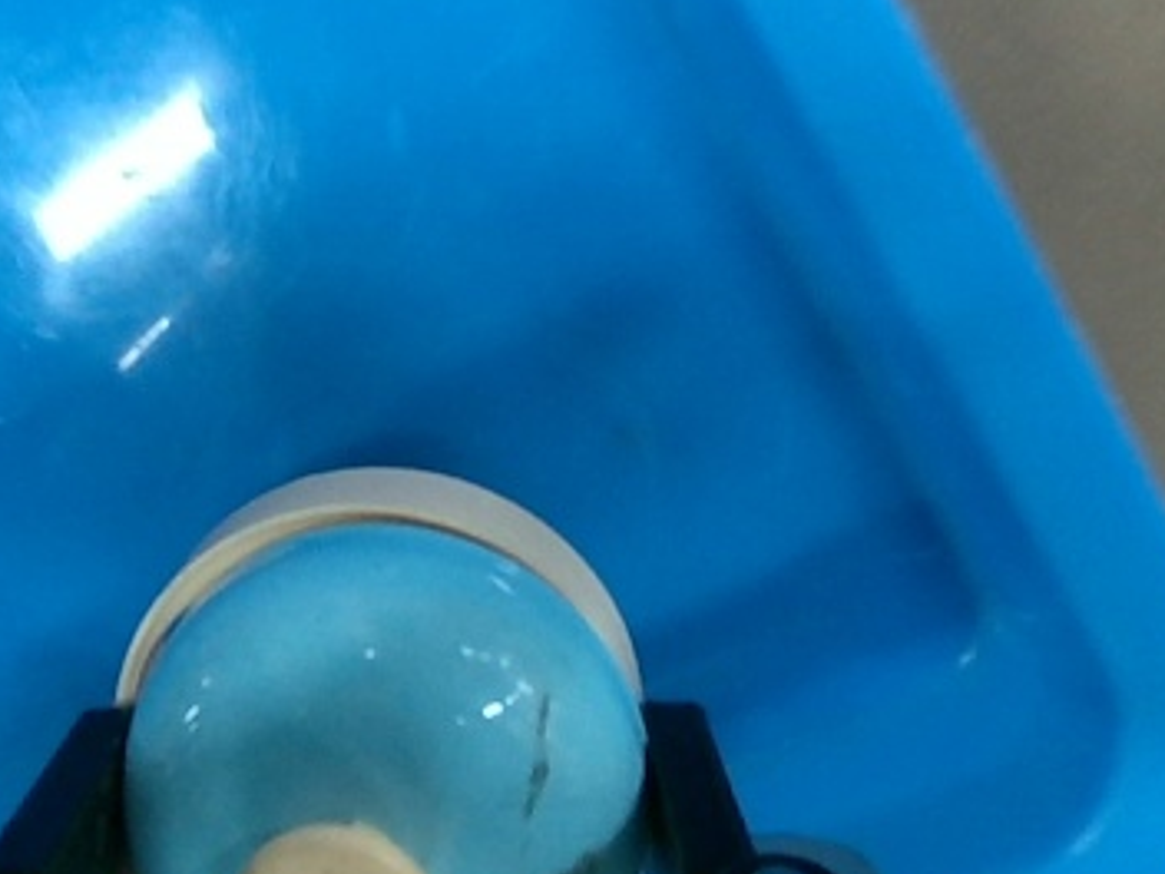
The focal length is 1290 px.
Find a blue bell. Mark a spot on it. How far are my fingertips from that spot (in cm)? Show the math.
Where the fingertips would meet: at (389, 759), depth: about 16.4 cm
Blue bell: at (388, 782), depth: about 12.7 cm
Ahead = object depth - fingertip depth = 12.7 - 16.4 = -3.7 cm
Right of the fingertips: about 0.2 cm
Down from the fingertips: about -1.1 cm
Total distance = sqrt(ahead^2 + right^2 + down^2) = sqrt((-3.7)^2 + 0.2^2 + (-1.1)^2) = 3.9 cm
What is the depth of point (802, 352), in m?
0.174
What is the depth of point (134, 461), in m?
0.197
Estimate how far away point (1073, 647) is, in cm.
15.4
